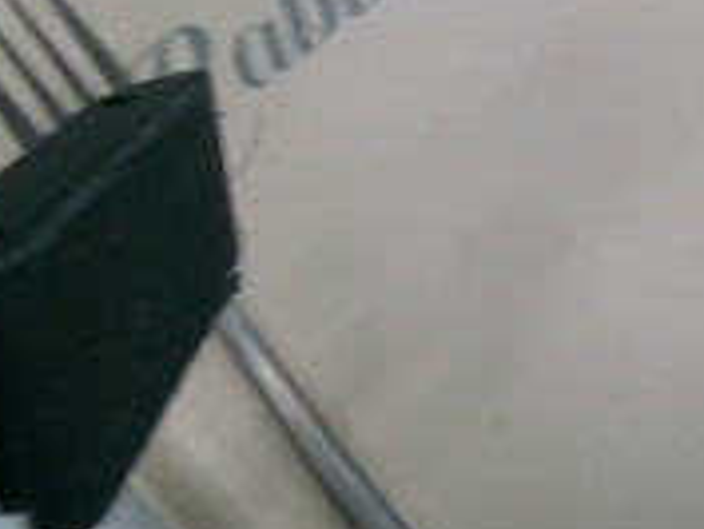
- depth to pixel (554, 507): 15 cm
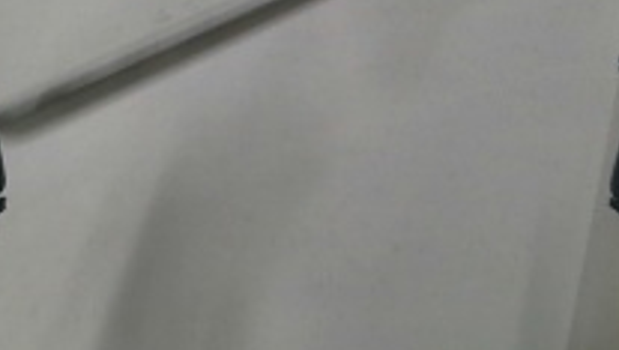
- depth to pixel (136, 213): 16 cm
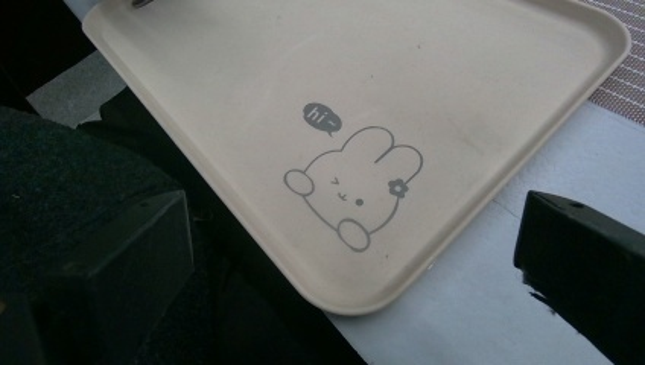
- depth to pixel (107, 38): 31 cm
